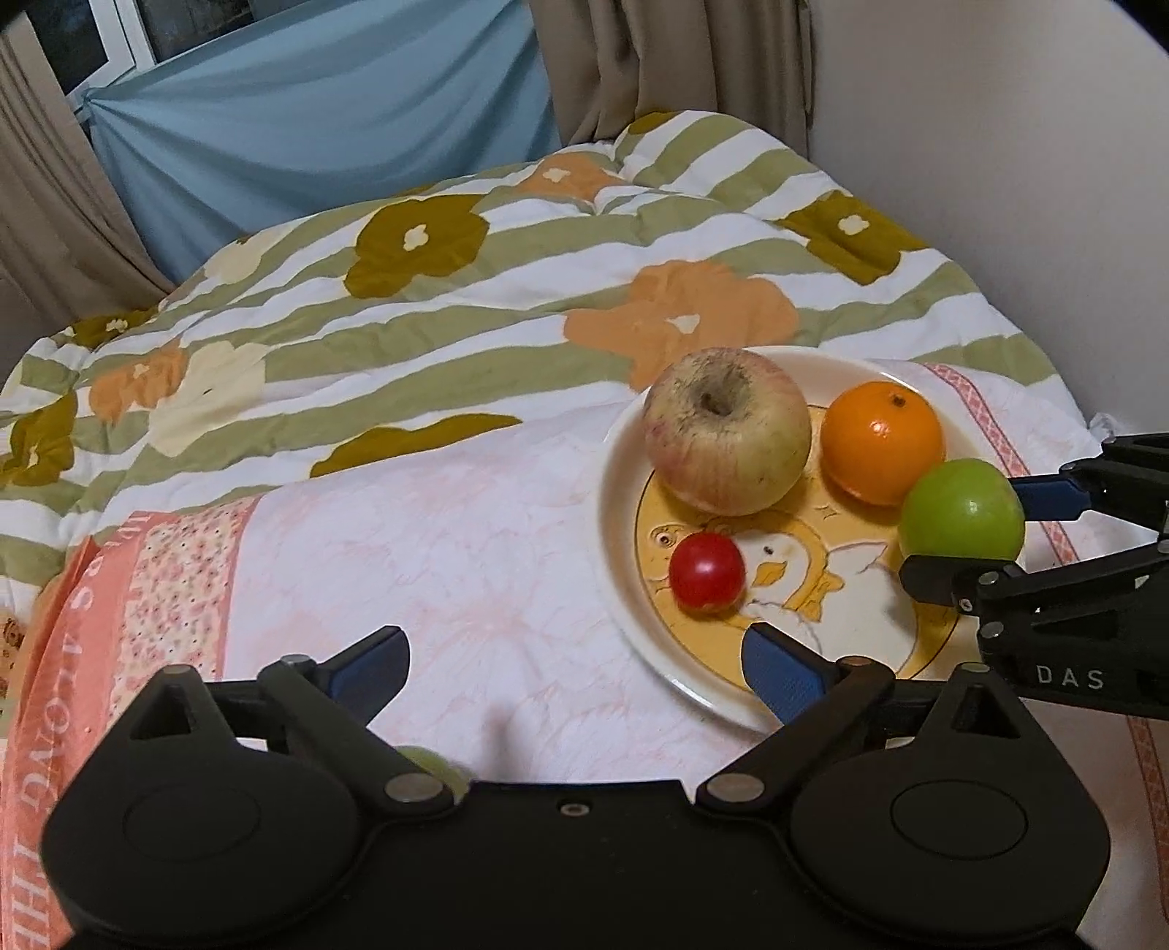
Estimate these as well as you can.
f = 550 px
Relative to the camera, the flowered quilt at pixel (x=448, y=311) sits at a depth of 69 centimeters.
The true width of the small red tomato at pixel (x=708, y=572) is 3 centimeters.
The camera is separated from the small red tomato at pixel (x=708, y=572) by 21 centimeters.
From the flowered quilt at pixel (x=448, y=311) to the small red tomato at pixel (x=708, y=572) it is 60 centimeters.
